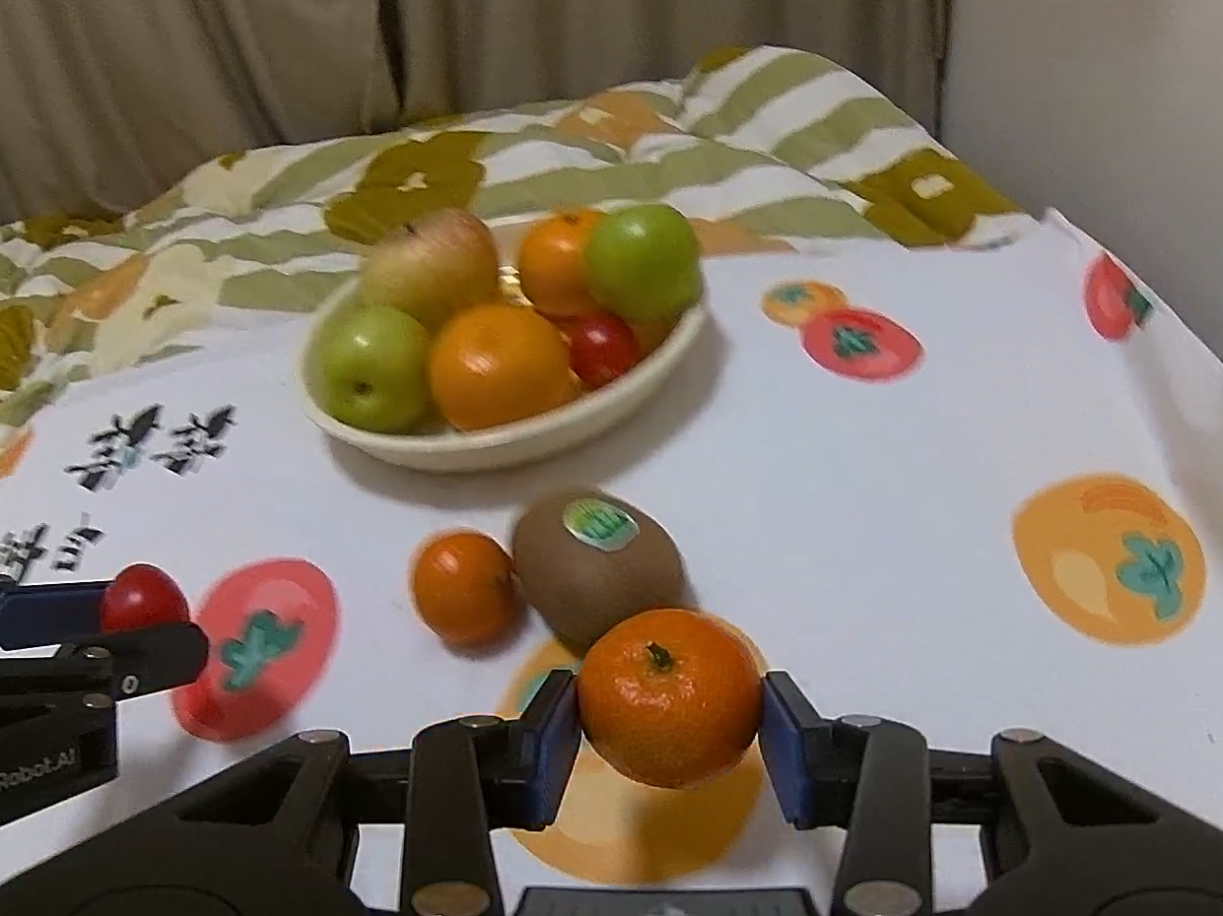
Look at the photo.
[INFO] the green fruit seen at (644, 252) width (real): 5.0cm
[INFO] depth order the green fruit seen at (644, 252) vs the small red tomato seen at (140, 599) - farther: the green fruit
[INFO] the small red tomato seen at (140, 599)–the green fruit seen at (644, 252) distance: 23.2cm
